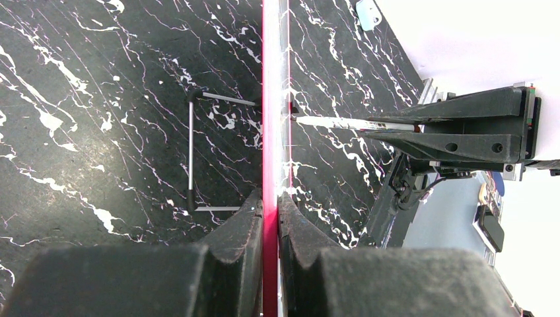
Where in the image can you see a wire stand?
(191,152)

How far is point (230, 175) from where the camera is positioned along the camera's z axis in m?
0.383

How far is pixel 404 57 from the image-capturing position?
2.358 ft

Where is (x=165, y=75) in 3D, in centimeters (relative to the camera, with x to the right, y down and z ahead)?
(-13.5, -10.6, 35.0)

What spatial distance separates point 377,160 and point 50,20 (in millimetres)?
551

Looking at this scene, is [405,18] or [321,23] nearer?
[321,23]

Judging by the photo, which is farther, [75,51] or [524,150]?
[75,51]

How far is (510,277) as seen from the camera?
2.900 feet

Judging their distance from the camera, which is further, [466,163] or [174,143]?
[174,143]

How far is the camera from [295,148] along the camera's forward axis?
0.460m

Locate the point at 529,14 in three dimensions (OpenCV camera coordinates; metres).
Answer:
(0.523, -0.301, 0.579)

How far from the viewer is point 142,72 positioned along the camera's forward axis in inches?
13.16

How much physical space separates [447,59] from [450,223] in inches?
16.71

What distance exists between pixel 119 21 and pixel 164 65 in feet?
0.215

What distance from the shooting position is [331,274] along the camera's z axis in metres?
0.033

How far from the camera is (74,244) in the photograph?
27.3 centimetres

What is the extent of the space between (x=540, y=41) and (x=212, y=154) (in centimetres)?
73.5

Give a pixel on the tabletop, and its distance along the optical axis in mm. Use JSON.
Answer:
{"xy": [99, 99], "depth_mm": 303}

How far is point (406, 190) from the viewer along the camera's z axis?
24.14 inches
